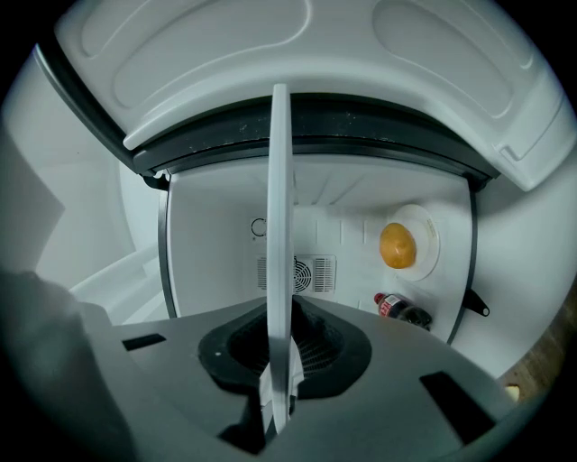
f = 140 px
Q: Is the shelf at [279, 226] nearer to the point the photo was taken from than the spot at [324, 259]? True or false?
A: True
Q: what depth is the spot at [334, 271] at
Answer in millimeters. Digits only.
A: 277
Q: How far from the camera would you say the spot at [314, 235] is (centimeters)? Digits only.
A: 28
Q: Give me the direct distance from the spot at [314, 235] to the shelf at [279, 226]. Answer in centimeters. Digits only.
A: 21
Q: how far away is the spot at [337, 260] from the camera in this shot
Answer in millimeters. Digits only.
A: 277
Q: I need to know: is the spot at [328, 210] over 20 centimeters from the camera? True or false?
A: True
